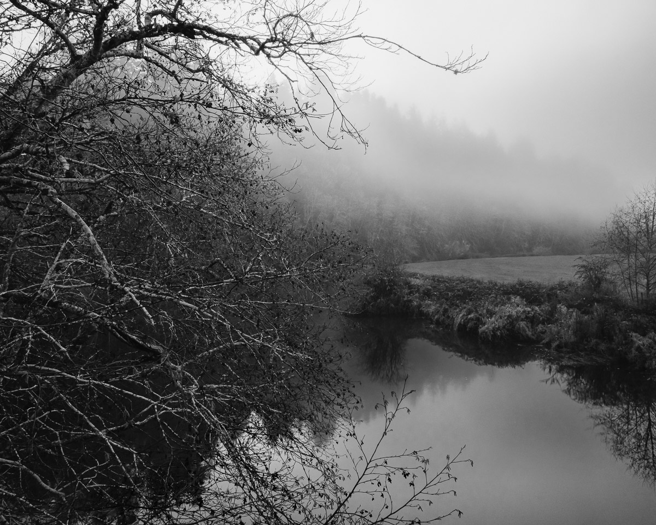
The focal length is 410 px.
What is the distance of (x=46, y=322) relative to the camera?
405cm

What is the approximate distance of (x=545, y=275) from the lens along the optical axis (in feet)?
48.5

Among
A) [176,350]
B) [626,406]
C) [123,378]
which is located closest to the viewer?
[123,378]

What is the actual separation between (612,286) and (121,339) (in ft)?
42.0

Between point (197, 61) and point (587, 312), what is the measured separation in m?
11.8

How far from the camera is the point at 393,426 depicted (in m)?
7.50

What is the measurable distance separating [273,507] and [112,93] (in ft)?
9.96

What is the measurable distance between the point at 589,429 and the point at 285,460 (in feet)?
18.1

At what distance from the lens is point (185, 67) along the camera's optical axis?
3061 millimetres

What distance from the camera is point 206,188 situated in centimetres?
379

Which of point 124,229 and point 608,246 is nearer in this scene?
point 124,229

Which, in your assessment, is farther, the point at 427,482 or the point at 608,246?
the point at 608,246

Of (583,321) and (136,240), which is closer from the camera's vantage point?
(136,240)

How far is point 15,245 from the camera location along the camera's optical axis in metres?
2.81

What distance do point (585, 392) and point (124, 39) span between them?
10049 millimetres

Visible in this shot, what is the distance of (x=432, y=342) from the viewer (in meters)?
12.4

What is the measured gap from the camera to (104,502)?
8.20 ft

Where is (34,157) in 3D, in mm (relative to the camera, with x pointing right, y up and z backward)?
(-2241, 798, -3133)

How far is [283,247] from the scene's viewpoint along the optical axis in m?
4.07

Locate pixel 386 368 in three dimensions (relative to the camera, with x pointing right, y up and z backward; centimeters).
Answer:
(147, -268, -1036)

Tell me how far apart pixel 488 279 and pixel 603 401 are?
24.0 ft

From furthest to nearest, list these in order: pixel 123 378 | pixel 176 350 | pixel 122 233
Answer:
1. pixel 122 233
2. pixel 176 350
3. pixel 123 378

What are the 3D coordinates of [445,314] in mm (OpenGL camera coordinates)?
(3978, -1753, -13938)
